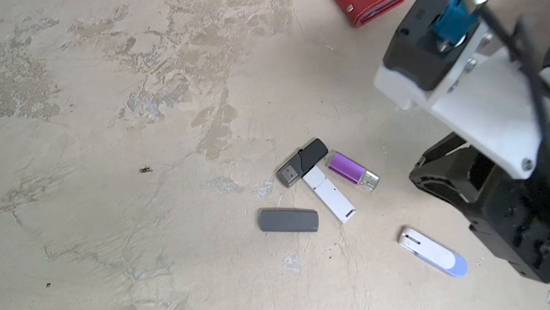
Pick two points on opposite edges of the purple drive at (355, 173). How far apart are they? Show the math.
Physical size ≈ 5.2 cm
Opposite edges: (328, 157), (376, 185)
Size in the image = √((376 - 328)² + (185 - 157)²) = 56 px
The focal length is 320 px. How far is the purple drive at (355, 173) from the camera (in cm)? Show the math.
Depth = focal length × physical size / size in the image = 320 × 5.2 / 56 = 29.7 cm
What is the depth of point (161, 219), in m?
0.311
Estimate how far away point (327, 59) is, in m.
0.346
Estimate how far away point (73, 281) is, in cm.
30.0
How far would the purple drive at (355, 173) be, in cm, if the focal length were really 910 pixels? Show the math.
Depth = focal length × physical size / size in the image = 910 × 5.2 / 56 = 84.5 cm
